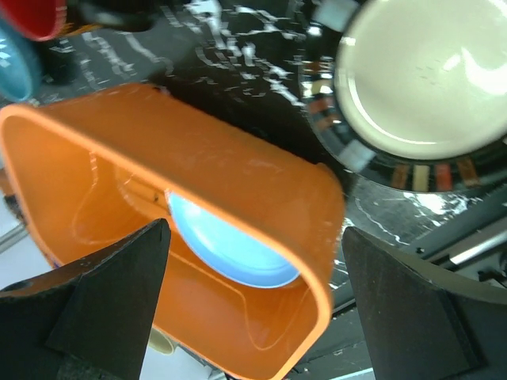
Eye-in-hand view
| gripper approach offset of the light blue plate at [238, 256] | 0.140 metres |
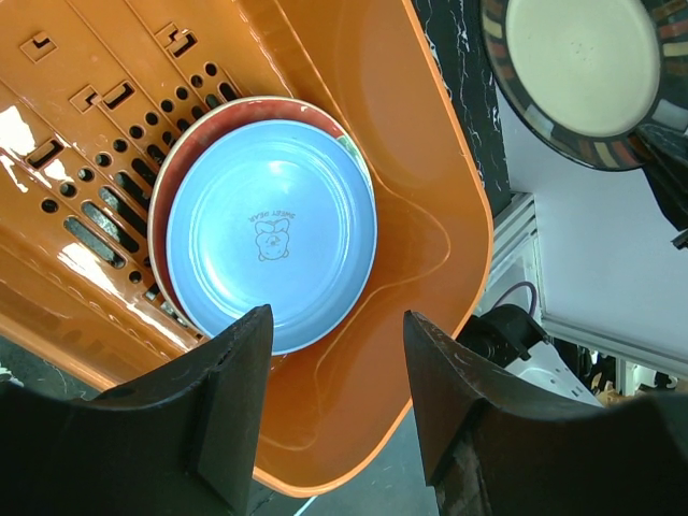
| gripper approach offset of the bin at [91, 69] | 0.202 metres |
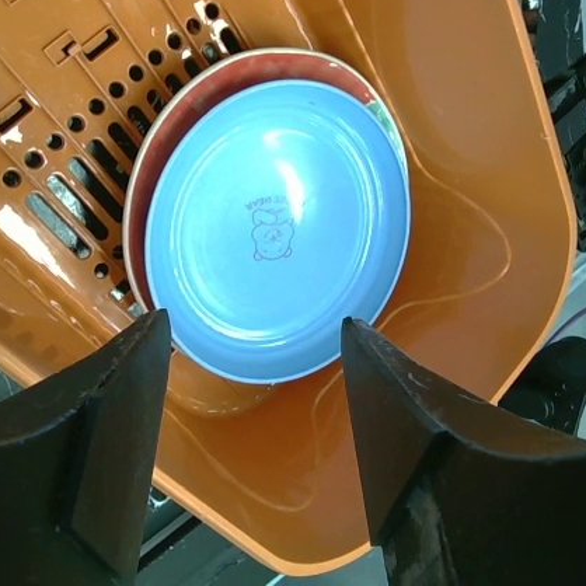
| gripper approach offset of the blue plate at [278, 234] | 0.173 metres |
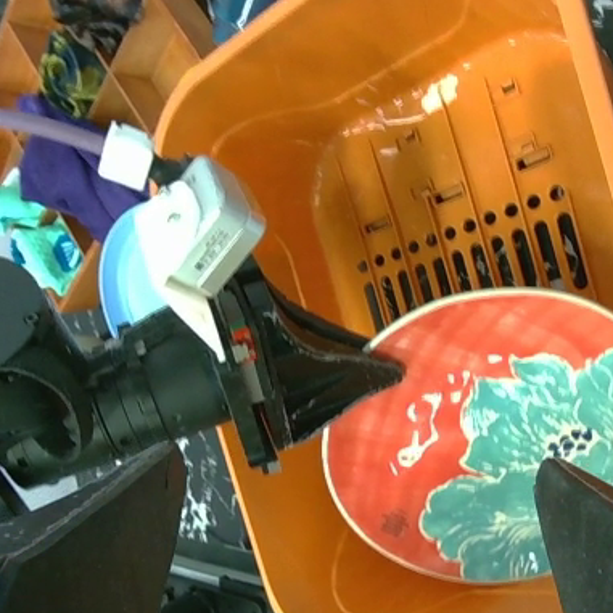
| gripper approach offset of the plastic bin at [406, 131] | 0.346 metres |
